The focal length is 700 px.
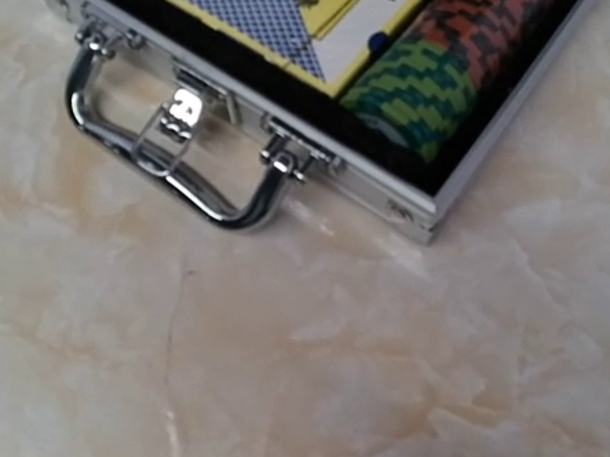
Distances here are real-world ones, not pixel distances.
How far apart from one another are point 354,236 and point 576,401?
10.1 cm

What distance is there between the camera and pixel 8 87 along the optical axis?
0.293m

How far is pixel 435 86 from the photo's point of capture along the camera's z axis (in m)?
0.236

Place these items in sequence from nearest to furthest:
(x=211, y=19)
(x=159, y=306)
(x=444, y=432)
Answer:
(x=444, y=432), (x=159, y=306), (x=211, y=19)

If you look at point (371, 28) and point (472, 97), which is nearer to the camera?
point (472, 97)

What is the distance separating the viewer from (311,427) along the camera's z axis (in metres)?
0.234

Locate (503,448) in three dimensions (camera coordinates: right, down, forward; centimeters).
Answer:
(6.8, 7.6, 23.0)

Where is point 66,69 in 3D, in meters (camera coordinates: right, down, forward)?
(-0.104, -0.069, 0.296)

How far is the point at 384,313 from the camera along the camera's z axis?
25.0cm

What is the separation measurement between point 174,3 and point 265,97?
2.56 inches

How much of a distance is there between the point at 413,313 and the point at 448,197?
0.045 m

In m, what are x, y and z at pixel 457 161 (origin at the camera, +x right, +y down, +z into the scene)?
(0.053, -0.023, 0.239)

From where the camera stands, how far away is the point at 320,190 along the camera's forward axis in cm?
27.0

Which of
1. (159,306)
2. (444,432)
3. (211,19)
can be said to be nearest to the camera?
(444,432)

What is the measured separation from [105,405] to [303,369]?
7.1cm

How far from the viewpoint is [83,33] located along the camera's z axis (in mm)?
271

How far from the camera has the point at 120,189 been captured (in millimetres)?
272

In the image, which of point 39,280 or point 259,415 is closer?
point 259,415

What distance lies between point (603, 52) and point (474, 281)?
5.08 inches

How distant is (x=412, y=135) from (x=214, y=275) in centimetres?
8.8

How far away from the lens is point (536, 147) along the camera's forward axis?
0.276 m

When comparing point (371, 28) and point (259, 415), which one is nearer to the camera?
point (259, 415)

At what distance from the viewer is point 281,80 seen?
0.253 meters
